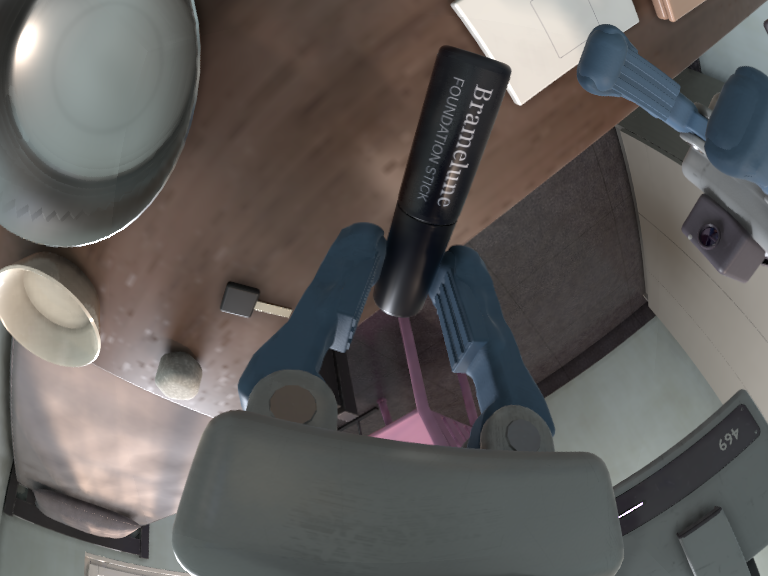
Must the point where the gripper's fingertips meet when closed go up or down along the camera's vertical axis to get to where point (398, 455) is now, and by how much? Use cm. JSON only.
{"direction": "down", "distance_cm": 3.4}

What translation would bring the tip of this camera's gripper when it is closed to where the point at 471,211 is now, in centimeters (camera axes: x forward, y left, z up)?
(6.5, -4.0, 3.3)

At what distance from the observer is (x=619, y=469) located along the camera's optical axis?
1508 mm

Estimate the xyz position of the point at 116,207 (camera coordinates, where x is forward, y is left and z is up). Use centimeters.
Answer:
(10.5, 10.3, 3.1)

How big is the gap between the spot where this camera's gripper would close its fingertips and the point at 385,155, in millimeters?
63

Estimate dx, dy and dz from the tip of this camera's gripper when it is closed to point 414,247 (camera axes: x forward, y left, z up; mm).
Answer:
(-19, 0, 3)

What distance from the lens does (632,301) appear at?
1.803m

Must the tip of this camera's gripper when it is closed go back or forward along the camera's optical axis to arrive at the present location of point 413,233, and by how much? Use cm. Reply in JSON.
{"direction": "back", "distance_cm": 2.2}

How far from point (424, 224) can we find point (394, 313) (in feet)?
0.122

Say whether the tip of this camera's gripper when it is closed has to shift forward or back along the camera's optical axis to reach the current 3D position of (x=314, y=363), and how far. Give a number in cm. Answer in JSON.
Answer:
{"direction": "back", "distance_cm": 4.6}

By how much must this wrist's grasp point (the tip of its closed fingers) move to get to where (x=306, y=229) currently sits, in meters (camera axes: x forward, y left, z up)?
(0.051, 0.048, 0.020)

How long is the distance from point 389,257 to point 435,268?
0.050 ft

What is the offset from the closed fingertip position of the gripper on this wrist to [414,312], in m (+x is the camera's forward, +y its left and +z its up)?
(0.001, -0.002, -0.018)

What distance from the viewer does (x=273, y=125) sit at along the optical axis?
0.443 feet

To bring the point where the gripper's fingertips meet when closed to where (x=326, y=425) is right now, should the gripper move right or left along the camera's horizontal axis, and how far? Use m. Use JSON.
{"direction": "left", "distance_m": 0.020}

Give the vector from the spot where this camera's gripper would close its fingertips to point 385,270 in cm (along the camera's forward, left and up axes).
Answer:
(-0.8, 0.8, -0.4)

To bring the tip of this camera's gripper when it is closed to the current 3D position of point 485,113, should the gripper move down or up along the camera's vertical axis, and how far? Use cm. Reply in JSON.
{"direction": "up", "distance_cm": 3.3}

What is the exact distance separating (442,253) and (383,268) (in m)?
0.020

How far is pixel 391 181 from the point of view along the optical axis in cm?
16.6

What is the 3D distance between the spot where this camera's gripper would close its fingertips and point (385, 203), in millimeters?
62
